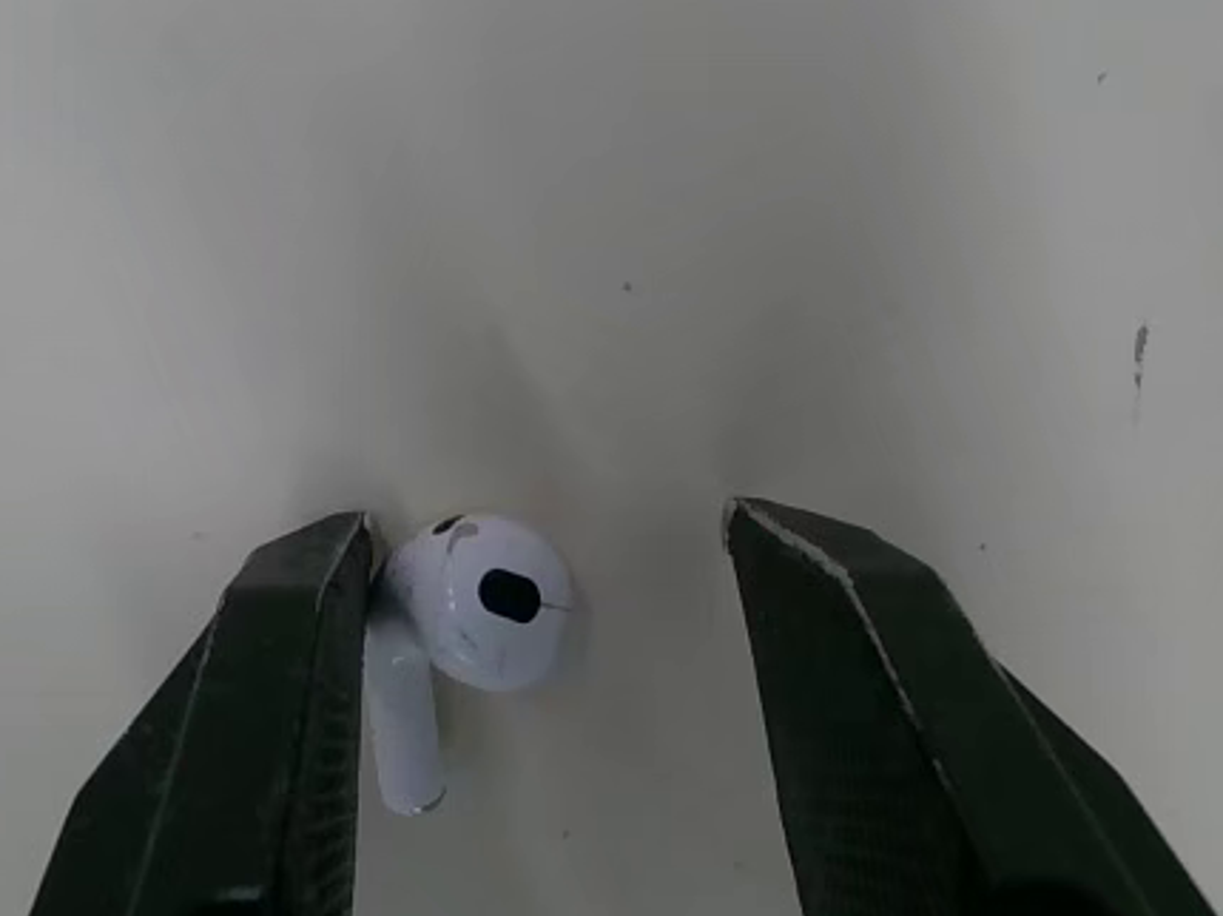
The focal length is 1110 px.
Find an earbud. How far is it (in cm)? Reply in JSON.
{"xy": [476, 598], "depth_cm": 9.9}
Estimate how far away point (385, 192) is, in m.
0.094
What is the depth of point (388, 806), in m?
0.103
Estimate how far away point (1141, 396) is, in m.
0.106
